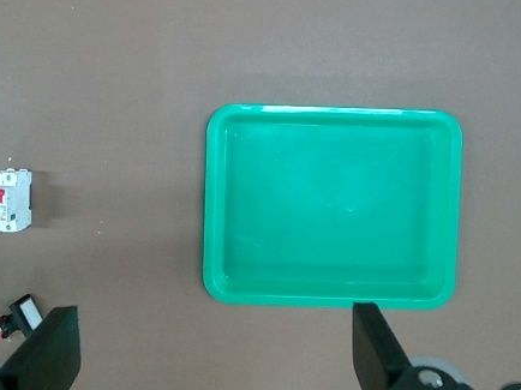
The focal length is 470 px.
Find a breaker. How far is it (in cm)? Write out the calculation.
Location: (5, 201)
Edges: (5, 171), (5, 232)
Apparent size = 232 - 171 = 61 px
Real size ~ 7.8 cm
Distance from the camera = focal length * real size / apparent size = 470 * 7.8 / 61 = 60.1 cm
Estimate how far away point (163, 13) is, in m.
0.624
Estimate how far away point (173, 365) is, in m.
0.644
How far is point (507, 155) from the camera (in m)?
0.624
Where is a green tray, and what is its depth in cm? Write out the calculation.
Location: (333, 202)
Edges: (205, 203), (458, 210)
Apparent size = sqrt((458 - 205)**2 + (210 - 203)**2) = 253 px
Real size ~ 33.1 cm
Distance from the camera = focal length * real size / apparent size = 470 * 33.1 / 253 = 61.5 cm
